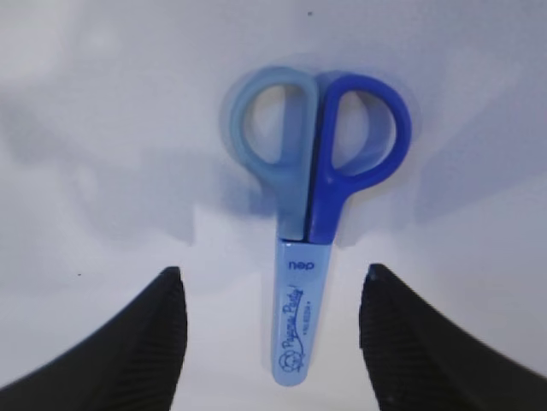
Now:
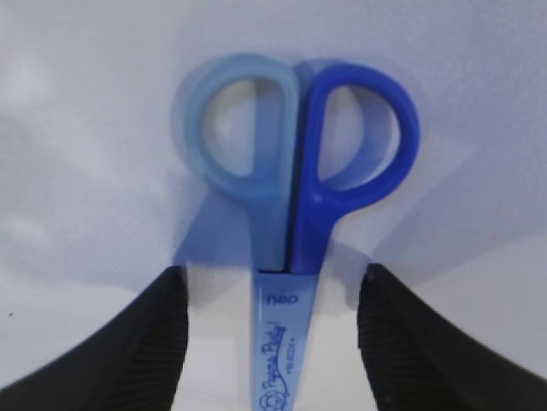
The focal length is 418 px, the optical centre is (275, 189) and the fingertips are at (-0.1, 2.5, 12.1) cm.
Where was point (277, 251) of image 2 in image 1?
[298, 222]
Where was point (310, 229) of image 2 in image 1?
[325, 206]
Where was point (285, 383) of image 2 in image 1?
[302, 343]
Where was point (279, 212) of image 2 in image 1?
[301, 192]
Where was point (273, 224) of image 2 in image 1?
[296, 201]
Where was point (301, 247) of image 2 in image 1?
[317, 221]
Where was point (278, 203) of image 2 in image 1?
[300, 184]
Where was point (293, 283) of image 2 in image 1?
[310, 252]
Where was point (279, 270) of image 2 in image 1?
[299, 239]
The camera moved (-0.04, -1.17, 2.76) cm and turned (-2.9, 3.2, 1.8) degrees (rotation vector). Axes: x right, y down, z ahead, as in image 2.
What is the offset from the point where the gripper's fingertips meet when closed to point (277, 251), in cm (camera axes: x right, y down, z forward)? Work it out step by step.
Same point in image 1: (298, 222)
Lens distortion: small
Without the rotation = (298, 222) rotated by (2.9, -3.2, -1.8) degrees = (275, 200)
Parallax in y = 200 - 251 = -51 px
Pixels from centre = 200 - 189 = 11 px
Depth = (focal length * move down - pixels from centre * move ahead) / parallax = (418 * (-1.17) - 11 * 2.76) / (-51) = (-489.06 - 30.36) / (-51) = -519.42 / (-51) = 10.2 cm
Right of the camera = (x - centre x) * depth / focal length = (277 - 275) * 10.2 / 418 = 0.0 cm
Down from the camera = (y - centre y) * depth / focal length = (251 - 189) * 10.2 / 418 = 1.5 cm
Offset = (right, down, depth) - fingertips = (0.0, 1.5, 10.2) - (-0.1, 2.5, 12.1) = (0.1, -1.0, -1.9) cm
Would closing now pinch that exact spot? maybe
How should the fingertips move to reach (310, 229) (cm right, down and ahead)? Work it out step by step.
Same point in image 1: (325, 206)
Lens distortion: small
Without the rotation = (325, 206) rotated by (2.9, -3.2, -1.8) degrees = (302, 184)
Parallax in y = 184 - 229 = -45 px
Pixels from centre = 184 - 189 = -5 px
Depth = (focal length * move down - pixels from centre * move ahead) / parallax = (418 * (-1.17) - (-5) * 2.76) / (-45) = (-489.06 - (-13.8)) / (-45) = -475.26 / (-45) = 10.6 cm
Right of the camera = (x - centre x) * depth / focal length = (310 - 275) * 10.6 / 418 = 0.9 cm
Down from the camera = (y - centre y) * depth / focal length = (229 - 189) * 10.6 / 418 = 1.0 cm
Offset = (right, down, depth) - fingertips = (0.9, 1.0, 10.6) - (-0.1, 2.5, 12.1) = (1.0, -1.5, -1.5) cm
Would closing now pinch that exact spot? no
